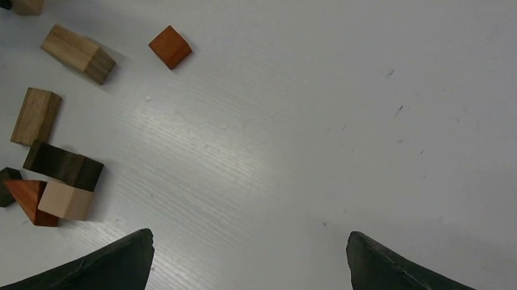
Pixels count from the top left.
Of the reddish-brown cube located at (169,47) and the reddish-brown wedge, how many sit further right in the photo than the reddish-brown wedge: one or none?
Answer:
one
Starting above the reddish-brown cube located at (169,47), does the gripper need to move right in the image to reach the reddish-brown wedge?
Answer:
no
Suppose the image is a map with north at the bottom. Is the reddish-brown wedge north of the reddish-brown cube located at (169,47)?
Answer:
yes
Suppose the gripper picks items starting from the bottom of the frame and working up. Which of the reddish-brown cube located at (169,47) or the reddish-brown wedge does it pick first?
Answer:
the reddish-brown wedge
